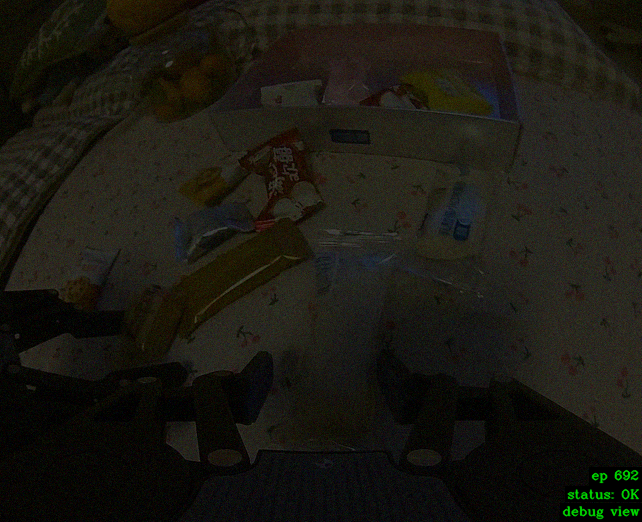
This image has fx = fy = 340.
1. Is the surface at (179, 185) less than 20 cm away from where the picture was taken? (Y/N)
N
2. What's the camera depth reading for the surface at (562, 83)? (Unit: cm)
28.5
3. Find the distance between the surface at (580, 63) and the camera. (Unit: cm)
26.0
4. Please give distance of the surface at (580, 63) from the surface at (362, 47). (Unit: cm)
27.4
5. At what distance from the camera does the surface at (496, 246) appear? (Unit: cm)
19.7
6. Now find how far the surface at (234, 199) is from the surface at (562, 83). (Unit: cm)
39.0
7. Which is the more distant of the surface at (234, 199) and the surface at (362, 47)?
surface at (362, 47)
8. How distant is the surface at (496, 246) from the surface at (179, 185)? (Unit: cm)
27.8
